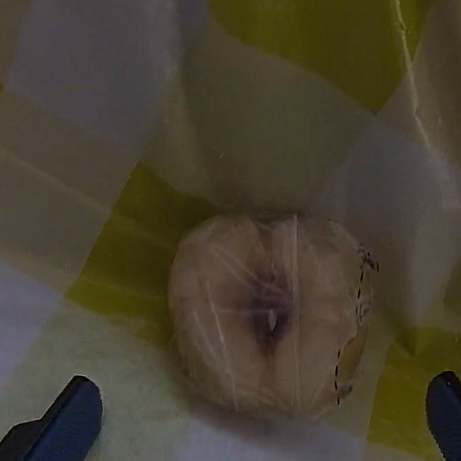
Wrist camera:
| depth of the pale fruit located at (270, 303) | 12.6cm |
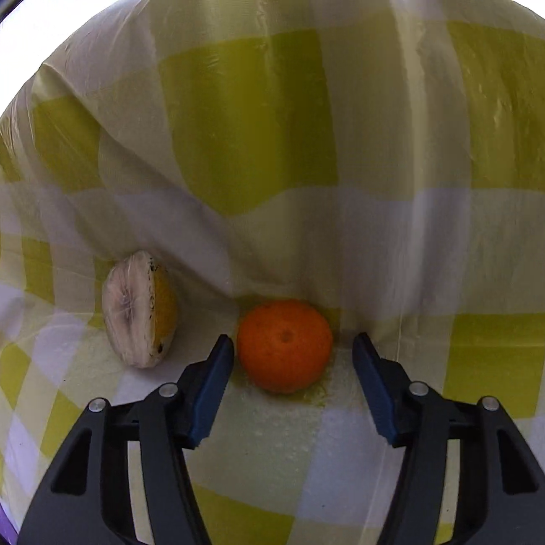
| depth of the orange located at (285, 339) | 10.8cm |
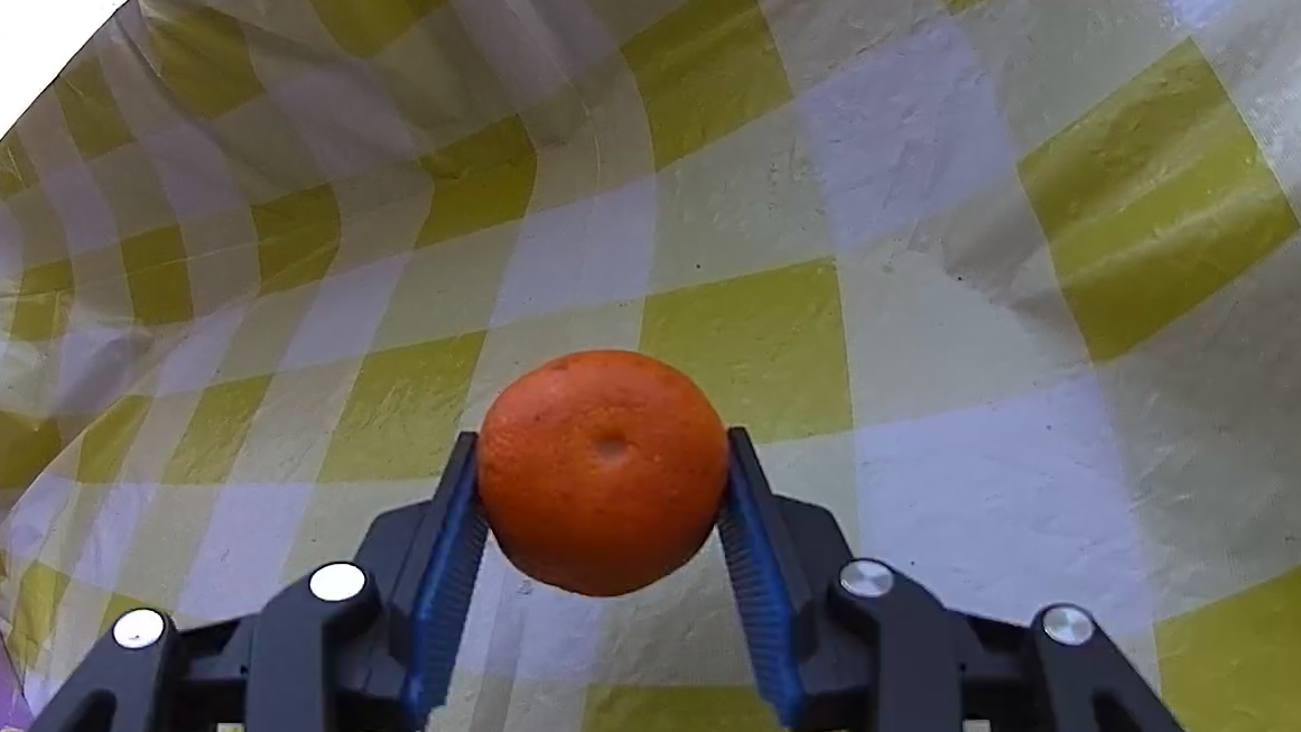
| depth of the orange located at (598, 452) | 10.1cm |
